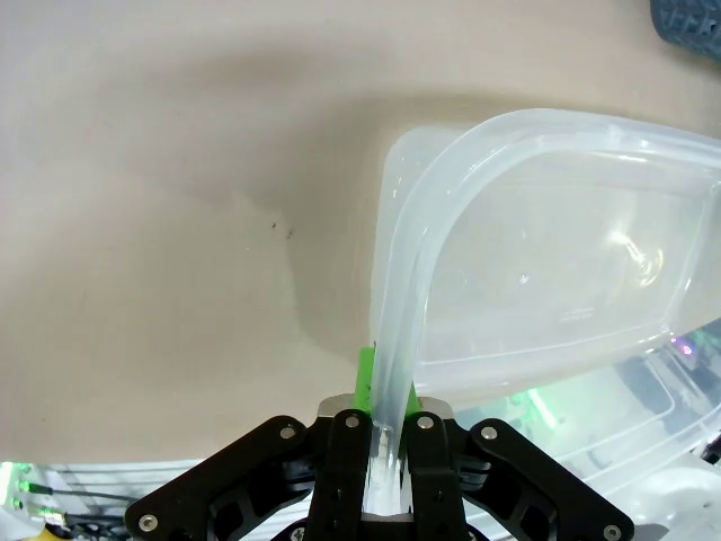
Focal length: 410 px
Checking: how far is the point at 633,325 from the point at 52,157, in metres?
0.376m
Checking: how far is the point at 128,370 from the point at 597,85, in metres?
0.301m
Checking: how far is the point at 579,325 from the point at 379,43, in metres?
0.211m
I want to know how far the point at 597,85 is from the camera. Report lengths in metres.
0.181m
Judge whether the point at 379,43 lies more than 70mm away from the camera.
yep
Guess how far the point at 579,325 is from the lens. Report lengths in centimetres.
24.5cm
